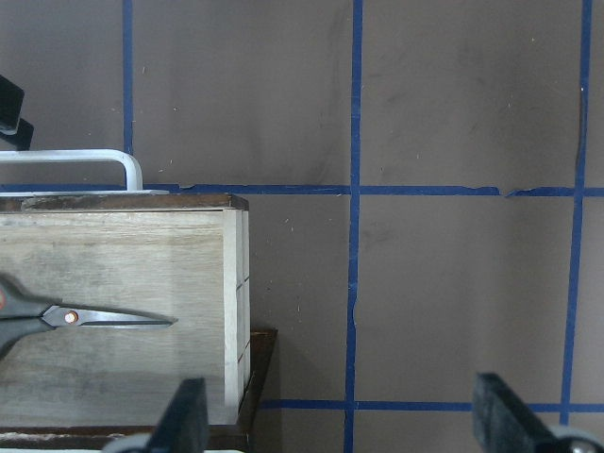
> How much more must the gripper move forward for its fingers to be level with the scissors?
0.172 metres.
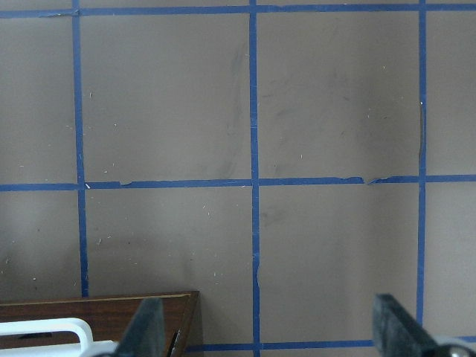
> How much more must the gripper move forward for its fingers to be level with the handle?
0.176 metres.
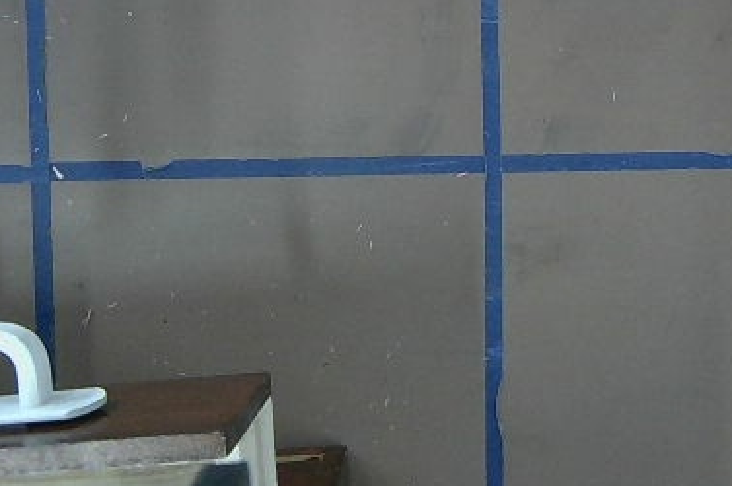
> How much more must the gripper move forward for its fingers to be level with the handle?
0.206 metres.
